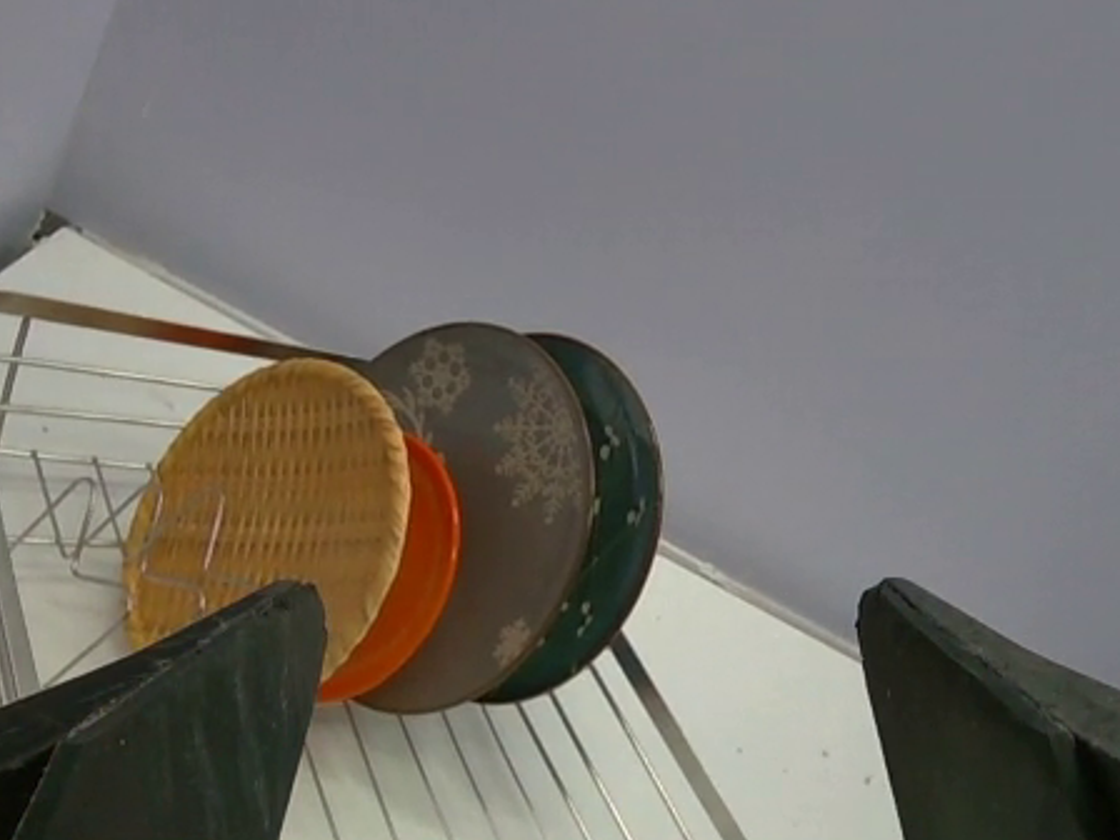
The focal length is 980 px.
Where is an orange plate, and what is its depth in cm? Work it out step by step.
Position in the image: (431, 553)
Opposite edges: (368, 690), (444, 465)
Apparent span = √((444 − 368)² + (690 − 465)²) = 237 px
True span ≈ 11.7 cm
Depth = focal length × true span ÷ apparent span = 980 × 11.7 ÷ 237 = 48.4 cm
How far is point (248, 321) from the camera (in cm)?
77.8
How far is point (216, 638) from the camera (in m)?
0.12
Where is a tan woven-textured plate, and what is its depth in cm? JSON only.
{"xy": [286, 483], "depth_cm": 47.2}
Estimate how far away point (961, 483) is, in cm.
87.9
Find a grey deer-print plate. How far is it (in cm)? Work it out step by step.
Position in the image: (468, 388)
Opposite edges: (476, 695), (481, 322)
Apparent span = √((481 − 476)² + (695 − 322)²) = 373 px
True span ≈ 19.8 cm
Depth = focal length × true span ÷ apparent span = 980 × 19.8 ÷ 373 = 52.0 cm
